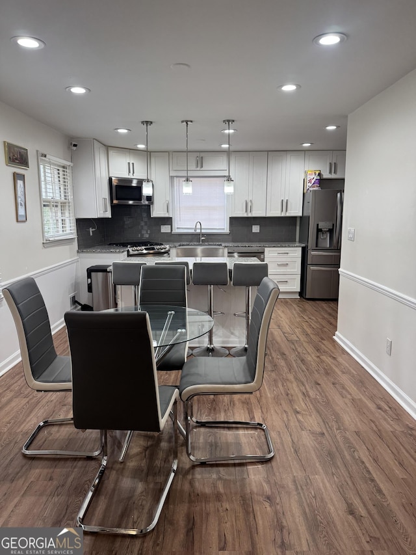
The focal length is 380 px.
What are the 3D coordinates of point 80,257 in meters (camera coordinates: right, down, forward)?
(-1.83, -0.28, 5.38)

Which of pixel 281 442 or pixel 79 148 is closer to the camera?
pixel 281 442

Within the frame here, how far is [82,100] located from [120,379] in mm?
2759

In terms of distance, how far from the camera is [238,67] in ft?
8.57

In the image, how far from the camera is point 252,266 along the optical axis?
3607 millimetres

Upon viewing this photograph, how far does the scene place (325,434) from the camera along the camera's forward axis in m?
2.45

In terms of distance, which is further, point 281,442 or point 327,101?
point 327,101

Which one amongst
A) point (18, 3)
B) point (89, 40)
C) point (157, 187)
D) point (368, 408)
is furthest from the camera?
point (157, 187)

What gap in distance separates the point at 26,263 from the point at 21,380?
1.24 meters

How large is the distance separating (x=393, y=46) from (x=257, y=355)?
2.03 meters

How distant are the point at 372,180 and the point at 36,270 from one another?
351 cm

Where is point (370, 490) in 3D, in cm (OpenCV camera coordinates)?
(84, 110, 195)

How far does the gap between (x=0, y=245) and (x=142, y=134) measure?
237 cm

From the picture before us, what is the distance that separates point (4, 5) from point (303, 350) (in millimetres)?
3601

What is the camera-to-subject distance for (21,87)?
301cm

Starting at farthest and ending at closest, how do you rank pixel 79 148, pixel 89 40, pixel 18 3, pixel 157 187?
pixel 157 187 > pixel 79 148 > pixel 89 40 > pixel 18 3

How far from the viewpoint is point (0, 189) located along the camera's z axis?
11.1 ft

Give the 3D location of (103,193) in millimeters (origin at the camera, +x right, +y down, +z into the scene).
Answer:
(-1561, -1247, 5598)

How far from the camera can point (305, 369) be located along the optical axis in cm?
350

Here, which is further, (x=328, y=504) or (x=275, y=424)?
(x=275, y=424)

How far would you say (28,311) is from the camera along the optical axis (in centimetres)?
221

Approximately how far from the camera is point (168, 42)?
2.23 meters

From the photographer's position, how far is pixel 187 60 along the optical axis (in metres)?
2.48
